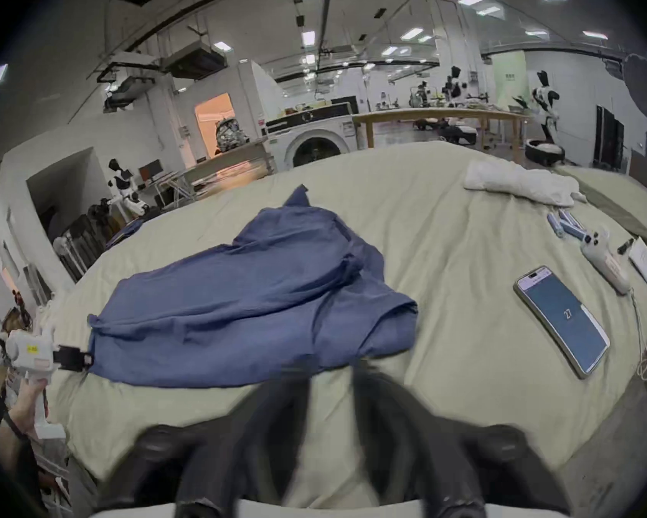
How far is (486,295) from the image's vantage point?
0.687 feet

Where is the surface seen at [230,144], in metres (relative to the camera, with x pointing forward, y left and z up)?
(1.487, 0.740, 0.903)

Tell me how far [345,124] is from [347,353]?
149.3cm

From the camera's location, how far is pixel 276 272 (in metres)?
0.337

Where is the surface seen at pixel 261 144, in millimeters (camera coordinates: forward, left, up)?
(1421, 457, 833)

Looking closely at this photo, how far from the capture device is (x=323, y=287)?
0.271m

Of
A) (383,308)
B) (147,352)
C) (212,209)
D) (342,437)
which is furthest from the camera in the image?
(212,209)

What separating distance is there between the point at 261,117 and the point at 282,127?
16.815 feet

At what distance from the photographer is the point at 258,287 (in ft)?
1.053

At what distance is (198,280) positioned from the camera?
0.375 meters

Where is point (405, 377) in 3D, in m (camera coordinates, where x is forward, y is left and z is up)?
(0.172, -0.075, -0.109)

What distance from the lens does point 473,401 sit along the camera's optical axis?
0.133 metres

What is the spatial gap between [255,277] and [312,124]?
1320 millimetres

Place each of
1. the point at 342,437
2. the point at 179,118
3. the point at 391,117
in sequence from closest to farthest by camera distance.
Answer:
the point at 342,437 < the point at 391,117 < the point at 179,118

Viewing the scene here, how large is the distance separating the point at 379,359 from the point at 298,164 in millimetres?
1517

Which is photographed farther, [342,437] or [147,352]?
[147,352]

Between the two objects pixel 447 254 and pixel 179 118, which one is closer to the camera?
pixel 447 254

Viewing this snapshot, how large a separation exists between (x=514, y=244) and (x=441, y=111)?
1.529 m

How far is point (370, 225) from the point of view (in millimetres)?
386

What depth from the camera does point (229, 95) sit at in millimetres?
4622

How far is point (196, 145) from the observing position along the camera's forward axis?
5.199 metres

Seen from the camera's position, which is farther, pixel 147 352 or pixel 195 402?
pixel 147 352

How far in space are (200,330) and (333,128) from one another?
145.2cm
